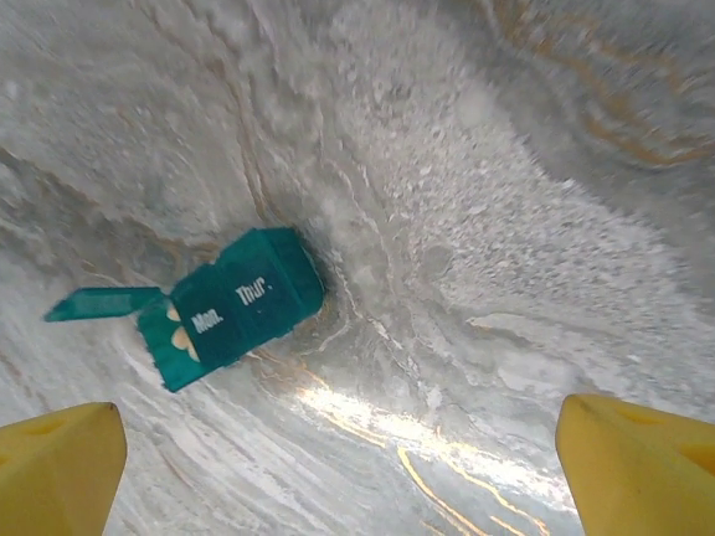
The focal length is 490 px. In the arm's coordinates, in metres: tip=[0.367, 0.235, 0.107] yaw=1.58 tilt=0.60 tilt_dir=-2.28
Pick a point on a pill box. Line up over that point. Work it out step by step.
Pill box: at (241, 300)
Going straight down, the gripper lands at: (456, 321)
Error right in the image ≈ -0.077 m
Error up in the image ≈ 0.007 m
Image right, in the arm's axes = (cos(yaw), sin(yaw)) = (cos(1.58), sin(1.58)) = (-0.009, 1.000)
Image up, in the arm's axes = (-sin(yaw), cos(yaw)) = (-1.000, -0.009)
Move = error right × image right + error up × image up = -0.077 × (-0.009, 1.000) + 0.007 × (-1.000, -0.009) = (-0.006, -0.077) m
Target = tip + move = (0.367, 0.235) + (-0.006, -0.077) = (0.361, 0.158) m
Length of the move = √((-0.006)² + (-0.077)²) = 0.077 m
Lined up before the move (within 0.02 m)? 0.077 ≥ 0.02, so no
